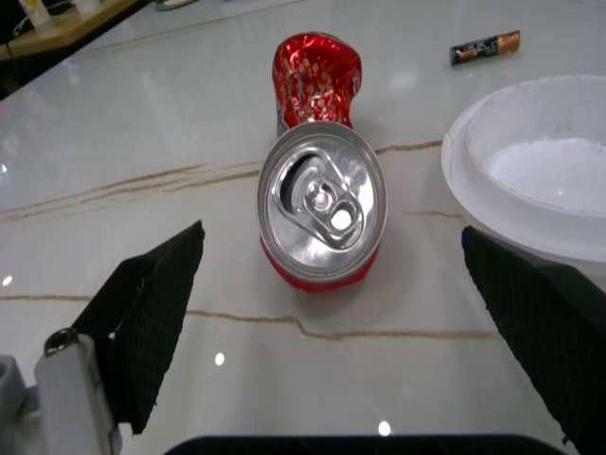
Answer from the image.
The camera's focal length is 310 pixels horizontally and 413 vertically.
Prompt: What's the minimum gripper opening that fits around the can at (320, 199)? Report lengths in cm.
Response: about 5.2cm

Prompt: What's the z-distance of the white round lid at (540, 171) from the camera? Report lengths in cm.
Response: about 14.4cm

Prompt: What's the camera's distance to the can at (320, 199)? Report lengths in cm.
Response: about 12.2cm

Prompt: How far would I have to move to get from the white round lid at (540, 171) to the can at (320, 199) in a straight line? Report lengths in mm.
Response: about 109mm

